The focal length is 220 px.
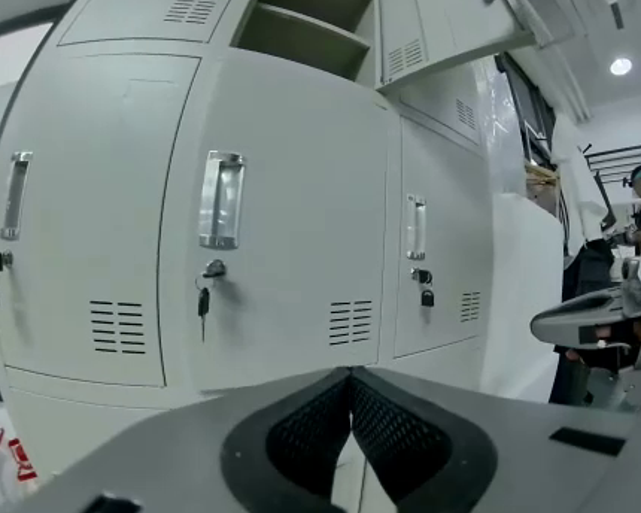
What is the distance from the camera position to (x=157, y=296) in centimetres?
22.6

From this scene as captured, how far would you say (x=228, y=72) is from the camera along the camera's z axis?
0.807 ft

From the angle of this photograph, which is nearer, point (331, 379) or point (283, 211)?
point (331, 379)

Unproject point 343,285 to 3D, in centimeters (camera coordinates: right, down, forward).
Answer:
(3.1, 4.0, 30.2)

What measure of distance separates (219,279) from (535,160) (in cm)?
386.2

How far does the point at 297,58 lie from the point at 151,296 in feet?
1.84

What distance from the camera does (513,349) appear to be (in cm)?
40.3

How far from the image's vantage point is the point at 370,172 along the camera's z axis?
319 mm

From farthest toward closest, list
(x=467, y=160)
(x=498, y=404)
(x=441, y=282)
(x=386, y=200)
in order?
(x=467, y=160) → (x=441, y=282) → (x=386, y=200) → (x=498, y=404)

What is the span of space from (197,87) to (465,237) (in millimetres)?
515

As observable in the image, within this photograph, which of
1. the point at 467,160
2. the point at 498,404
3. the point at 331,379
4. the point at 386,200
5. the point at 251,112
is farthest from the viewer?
the point at 467,160

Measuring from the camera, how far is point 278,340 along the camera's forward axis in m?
0.27

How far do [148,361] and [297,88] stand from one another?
399 millimetres

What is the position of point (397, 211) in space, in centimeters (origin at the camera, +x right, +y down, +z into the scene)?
(12.0, -7.2, 33.6)

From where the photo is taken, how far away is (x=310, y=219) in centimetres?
28.6

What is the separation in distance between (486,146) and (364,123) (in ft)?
1.23

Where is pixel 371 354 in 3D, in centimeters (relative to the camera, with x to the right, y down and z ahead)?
(7.6, 14.9, 31.8)

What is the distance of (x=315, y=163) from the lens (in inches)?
11.35

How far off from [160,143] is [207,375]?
27.4 centimetres

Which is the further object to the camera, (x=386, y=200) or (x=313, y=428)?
(x=386, y=200)

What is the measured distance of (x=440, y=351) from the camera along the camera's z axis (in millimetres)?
374

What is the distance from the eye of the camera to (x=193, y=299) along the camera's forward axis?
0.777 ft

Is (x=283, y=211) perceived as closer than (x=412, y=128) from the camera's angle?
Yes
